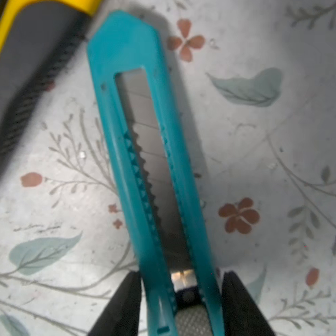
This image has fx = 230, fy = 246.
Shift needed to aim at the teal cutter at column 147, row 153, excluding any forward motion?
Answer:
left by 0.5 in, up by 1.9 in
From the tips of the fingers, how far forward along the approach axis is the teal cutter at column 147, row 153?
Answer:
0.7 in
